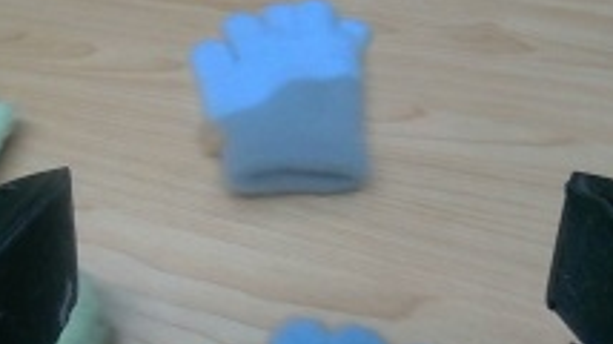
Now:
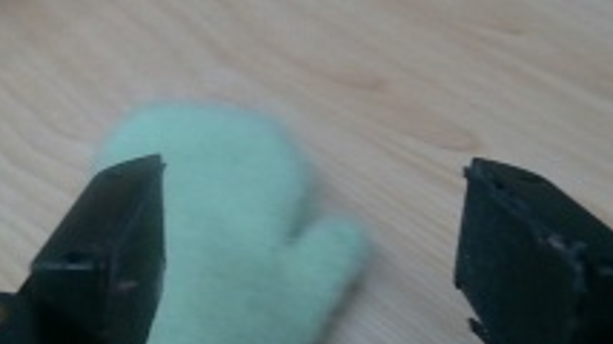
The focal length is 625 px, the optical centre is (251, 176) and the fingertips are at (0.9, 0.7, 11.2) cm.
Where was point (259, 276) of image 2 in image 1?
out of view
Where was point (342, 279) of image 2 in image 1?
out of view
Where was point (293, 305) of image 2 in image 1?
out of view
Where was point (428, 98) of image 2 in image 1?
[57, 33]
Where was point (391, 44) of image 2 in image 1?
[27, 10]
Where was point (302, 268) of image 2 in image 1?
out of view
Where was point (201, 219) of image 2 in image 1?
out of view
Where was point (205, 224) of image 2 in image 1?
out of view
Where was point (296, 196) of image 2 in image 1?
out of view
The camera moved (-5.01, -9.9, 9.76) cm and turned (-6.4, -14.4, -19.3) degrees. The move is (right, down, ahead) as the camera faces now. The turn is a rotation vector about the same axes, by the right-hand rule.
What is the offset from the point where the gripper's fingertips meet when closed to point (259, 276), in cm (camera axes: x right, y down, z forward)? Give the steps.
Same point in image 1: out of view, so can't triangulate
Estimated depth ≈ 17.7 cm
Right of the camera = (x - centre x) · depth / focal length = (259 - 251) · 17.7 / 625 = 0.2 cm
Down from the camera = (y - centre y) · depth / focal length = (276 - 176) · 17.7 / 625 = 2.8 cm
From the fingertips = (right, down, depth) - fingertips = (0.2, 2.8, 17.7) - (0.9, 0.7, 11.2) = (-0.7, 2.1, 6.5) cm
Would closing now pinch that exact spot? no
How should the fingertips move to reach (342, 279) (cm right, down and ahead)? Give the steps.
Same point in image 1: out of view, so can't triangulate
Estimated depth ≈ 18.4 cm
Right of the camera = (x - centre x) · depth / focal length = (342 - 251) · 18.4 / 625 = 2.7 cm
Down from the camera = (y - centre y) · depth / focal length = (279 - 176) · 18.4 / 625 = 3.0 cm
From the fingertips = (right, down, depth) - fingertips = (2.7, 3.0, 18.4) - (0.9, 0.7, 11.2) = (1.8, 2.3, 7.2) cm
Would closing now pinch that exact spot? no
